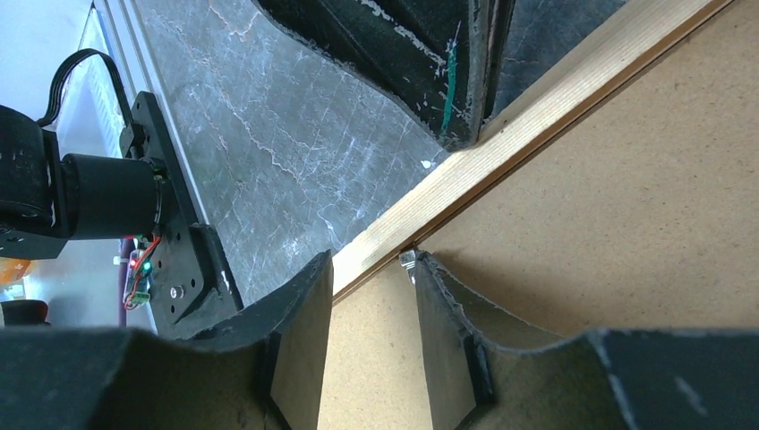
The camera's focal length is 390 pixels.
What lateral offset do the fingertips have to make up to be aligned with the strip located at (652, 22)? Round it. Tell me briefly.
Answer:
About 7 cm right, I think.
Forward distance along the gripper's pointing direction, fingertips to the strip located at (652, 22)? Round it. Tell me briefly.
Answer:
Estimated 2 cm.
